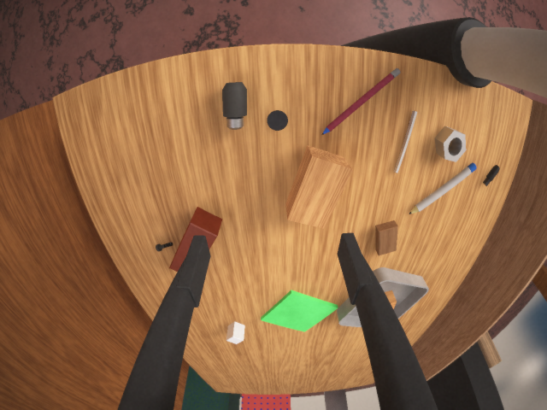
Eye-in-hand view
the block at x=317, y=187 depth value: 243 millimeters
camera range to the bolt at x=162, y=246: 325 millimeters
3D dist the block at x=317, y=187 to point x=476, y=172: 267 millimeters
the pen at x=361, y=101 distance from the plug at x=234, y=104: 130 millimeters
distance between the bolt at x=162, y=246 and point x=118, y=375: 523 millimeters
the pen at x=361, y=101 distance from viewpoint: 220 millimeters
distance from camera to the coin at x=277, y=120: 239 millimeters
